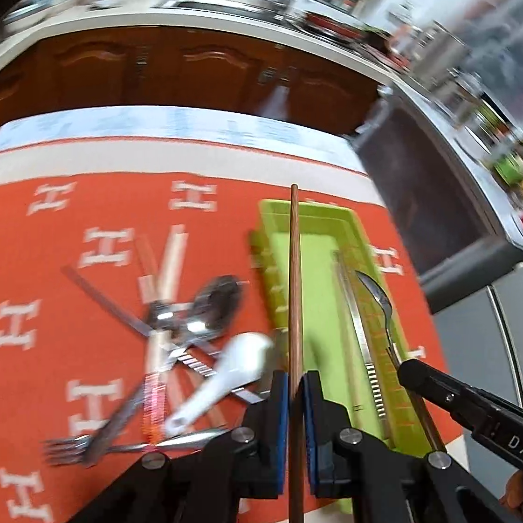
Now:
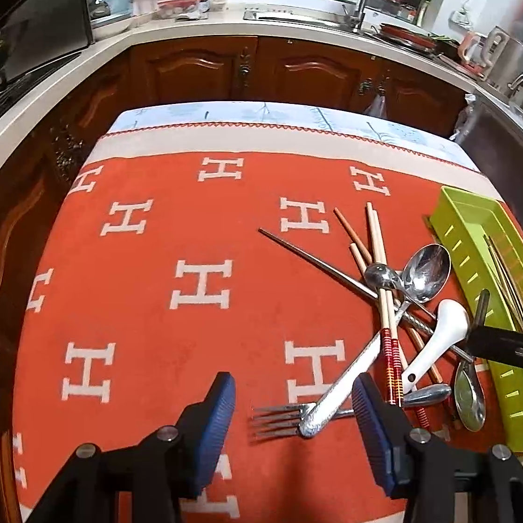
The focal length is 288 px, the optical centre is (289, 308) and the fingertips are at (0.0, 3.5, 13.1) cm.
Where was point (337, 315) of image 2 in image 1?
[114, 356]
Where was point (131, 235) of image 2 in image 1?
out of view
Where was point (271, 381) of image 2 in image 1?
[57, 416]
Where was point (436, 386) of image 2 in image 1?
[211, 430]
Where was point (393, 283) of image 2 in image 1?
[168, 323]
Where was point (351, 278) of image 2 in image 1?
[131, 316]
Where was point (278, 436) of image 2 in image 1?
[66, 463]
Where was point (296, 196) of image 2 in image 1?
[107, 225]
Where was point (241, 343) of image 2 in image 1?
[37, 381]
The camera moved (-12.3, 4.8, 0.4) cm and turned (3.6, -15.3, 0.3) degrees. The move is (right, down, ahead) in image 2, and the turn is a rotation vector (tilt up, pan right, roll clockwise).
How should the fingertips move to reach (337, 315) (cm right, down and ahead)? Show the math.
Same point in image 1: (114, 356)
Lens distortion: too large to triangulate
Depth by eye ~ 22.7 cm
Right of the camera = (x - centre x) * depth / focal length = (337 - 289) * 22.7 / 288 = 3.8 cm
Down from the camera = (y - centre y) * depth / focal length = (315 - 308) * 22.7 / 288 = 0.6 cm
From the fingertips = (right, down, depth) - fingertips = (3.8, 0.6, 22.7) - (0.0, 3.5, 13.1) = (3.8, -2.9, 9.6) cm
Between the fingers? no
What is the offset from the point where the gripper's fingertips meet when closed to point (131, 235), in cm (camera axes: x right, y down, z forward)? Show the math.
Same point in image 1: out of view, so can't triangulate
Depth by eye ~ 22.9 cm
Right of the camera ~ -14.6 cm
Down from the camera ~ -6.7 cm
From the fingertips = (right, down, depth) - fingertips = (-14.6, -6.7, 22.9) - (0.0, 3.5, 13.1) = (-14.6, -10.2, 9.8) cm
Between the fingers? no
